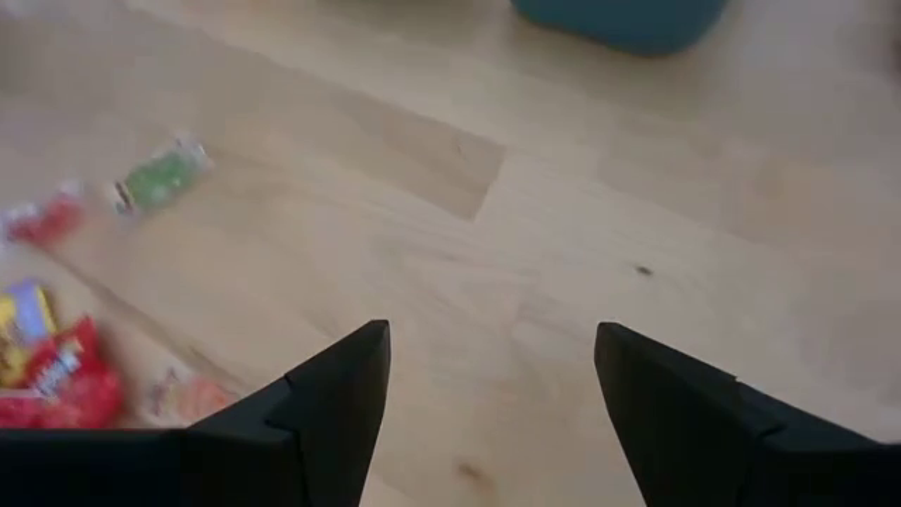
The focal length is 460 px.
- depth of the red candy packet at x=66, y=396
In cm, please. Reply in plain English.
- It's roughly 26.4 centimetres from the lens.
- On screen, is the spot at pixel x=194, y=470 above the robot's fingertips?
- No.
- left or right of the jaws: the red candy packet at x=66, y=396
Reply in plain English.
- Confirmed: left.
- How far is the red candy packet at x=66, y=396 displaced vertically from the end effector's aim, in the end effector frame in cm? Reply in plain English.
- Should be 11.3 centimetres down.
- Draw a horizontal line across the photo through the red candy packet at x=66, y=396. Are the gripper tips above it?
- Yes.
